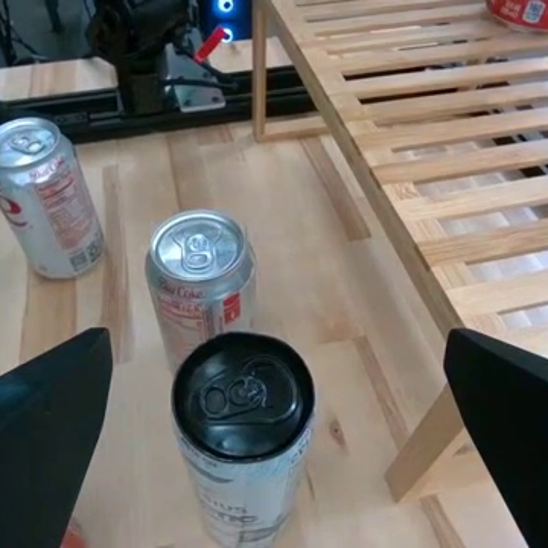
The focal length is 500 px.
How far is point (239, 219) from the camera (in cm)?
46.6
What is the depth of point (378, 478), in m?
0.317
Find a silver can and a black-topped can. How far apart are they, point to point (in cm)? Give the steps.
Silver can: at (29, 162), depth ≈ 33.5 cm
Black-topped can: at (242, 401), depth ≈ 18.7 cm
Gap in the image plane ≈ 19.0 cm
Depth gap = 33.5 − 18.7 = 14.8 cm
Distance = √(gap in the image plane² + depth gap²) = √(19.0² + 14.8²) = 24.1 cm
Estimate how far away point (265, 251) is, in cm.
44.0
